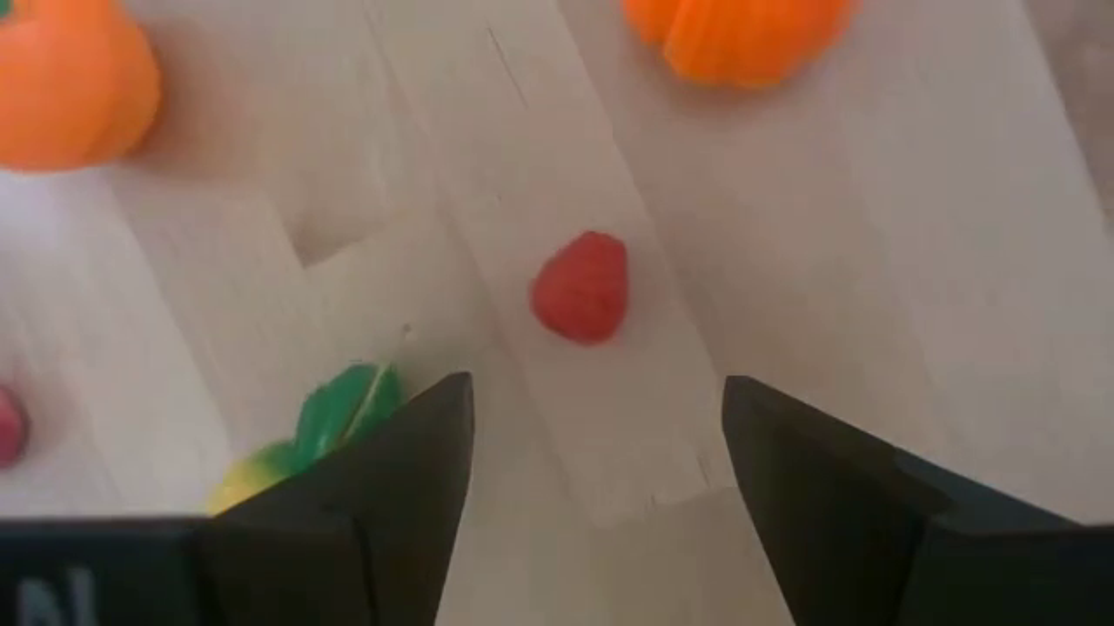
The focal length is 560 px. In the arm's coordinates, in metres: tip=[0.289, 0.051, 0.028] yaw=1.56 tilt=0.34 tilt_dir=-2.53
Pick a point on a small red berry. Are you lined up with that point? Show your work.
Small red berry: pixel (580, 286)
Spot straight below the gripper: (626, 365)
Gap right in the picture ~ -0.010 m
Gap up in the picture ~ 0.021 m
Picture right, in the arm's axes = (cos(yaw), sin(yaw)) = (cos(1.56), sin(1.56)) = (0.011, 1.000)
Picture up, in the arm's axes = (-sin(yaw), cos(yaw)) = (-1.000, 0.011)
Move = gap right * picture right + gap up * picture up = -0.010 * (0.011, 1.000) + 0.021 * (-1.000, 0.011) = (-0.021, -0.010) m
New position = tip + move = (0.289, 0.051) + (-0.021, -0.010) = (0.268, 0.041) m
Distance to move = sqrt((-0.021)**2 + (-0.010)**2) = 0.023 m
Lined up (within 0.02 m)? 0.023 >= 0.02, so no
